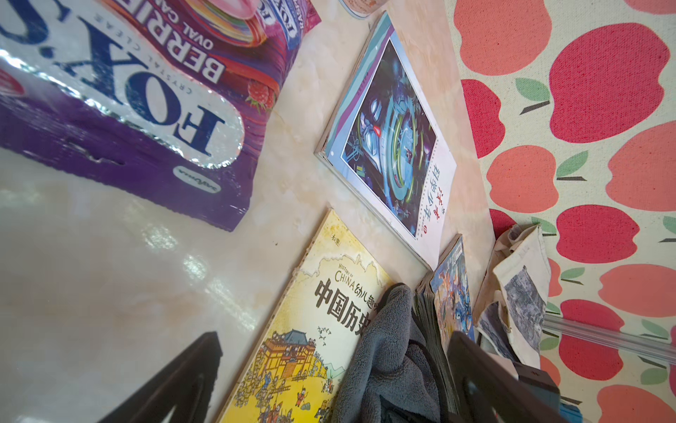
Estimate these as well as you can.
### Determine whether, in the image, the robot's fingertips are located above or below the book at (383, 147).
Below

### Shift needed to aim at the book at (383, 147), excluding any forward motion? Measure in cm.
Right by 5.6 centimetres / up by 2.5 centimetres

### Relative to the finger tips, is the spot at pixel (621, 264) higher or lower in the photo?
Higher

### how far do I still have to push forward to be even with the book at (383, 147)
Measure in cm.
Roughly 20.1 centimetres

